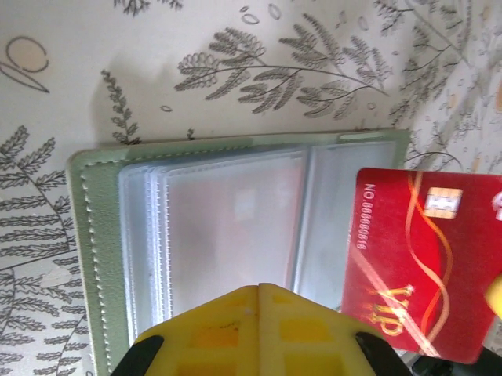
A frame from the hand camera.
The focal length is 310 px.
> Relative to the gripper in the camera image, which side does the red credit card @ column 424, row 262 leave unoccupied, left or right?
Left.
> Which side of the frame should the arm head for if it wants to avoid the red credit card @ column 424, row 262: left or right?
Left.
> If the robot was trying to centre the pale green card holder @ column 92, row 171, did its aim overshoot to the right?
Yes.
